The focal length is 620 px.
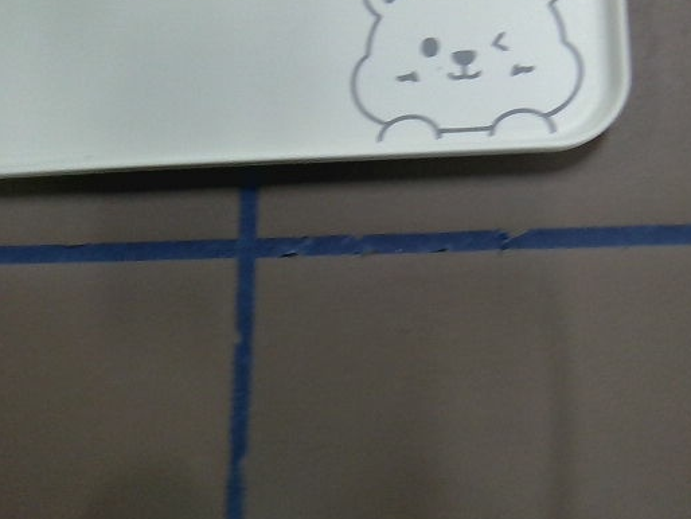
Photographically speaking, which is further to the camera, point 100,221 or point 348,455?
point 100,221

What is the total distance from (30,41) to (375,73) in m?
0.195

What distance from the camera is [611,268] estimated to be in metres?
0.286

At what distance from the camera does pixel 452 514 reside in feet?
0.918

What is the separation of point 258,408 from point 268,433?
13 mm

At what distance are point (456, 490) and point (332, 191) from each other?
154 millimetres

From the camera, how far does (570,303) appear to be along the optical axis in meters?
0.286

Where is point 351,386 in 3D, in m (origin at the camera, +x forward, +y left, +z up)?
(0.295, -0.003, -0.061)

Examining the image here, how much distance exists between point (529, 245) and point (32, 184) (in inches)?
10.23

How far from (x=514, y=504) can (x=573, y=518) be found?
2.6cm

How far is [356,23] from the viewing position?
0.323 metres

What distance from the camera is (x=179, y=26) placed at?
33.9 cm

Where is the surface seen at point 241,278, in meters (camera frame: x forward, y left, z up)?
(0.312, 0.052, -0.010)

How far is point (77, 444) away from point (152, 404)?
0.043 meters

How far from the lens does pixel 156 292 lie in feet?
1.042

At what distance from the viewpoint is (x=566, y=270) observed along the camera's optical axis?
0.289 metres

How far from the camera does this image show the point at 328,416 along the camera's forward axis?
295 millimetres

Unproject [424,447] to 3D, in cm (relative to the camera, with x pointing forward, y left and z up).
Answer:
(28.6, -3.7, -8.7)

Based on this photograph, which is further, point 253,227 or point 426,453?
point 253,227

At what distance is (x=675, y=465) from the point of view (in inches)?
10.59

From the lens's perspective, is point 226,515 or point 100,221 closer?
point 226,515
